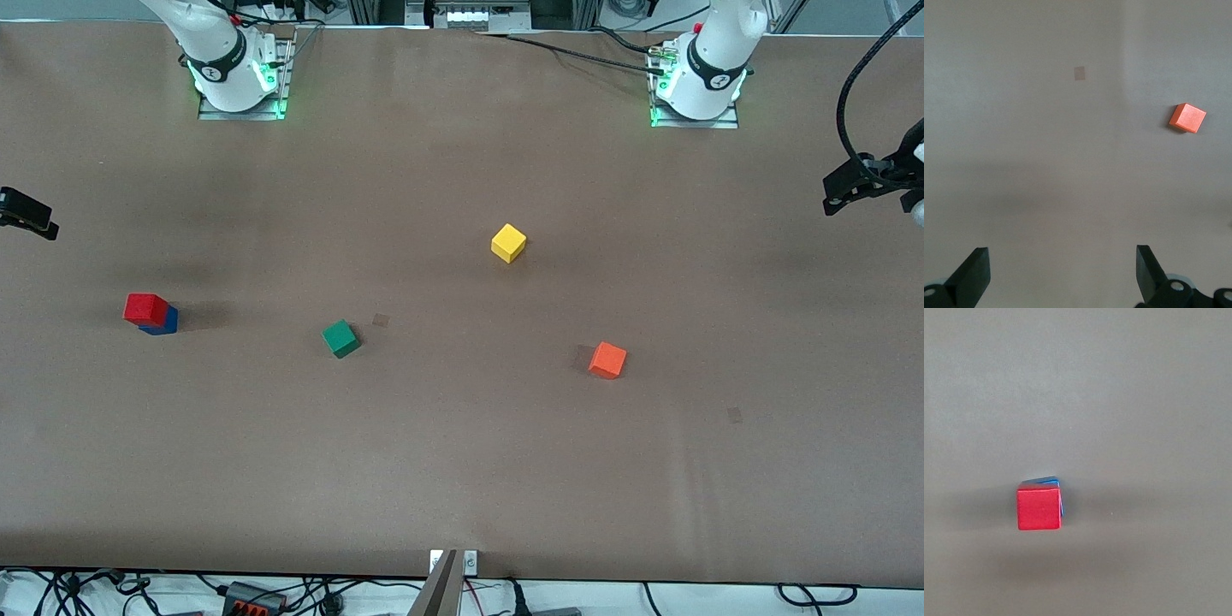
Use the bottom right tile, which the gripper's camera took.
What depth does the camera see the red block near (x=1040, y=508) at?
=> Roughly 16.8 inches from the viewpoint.
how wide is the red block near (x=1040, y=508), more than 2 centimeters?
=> yes
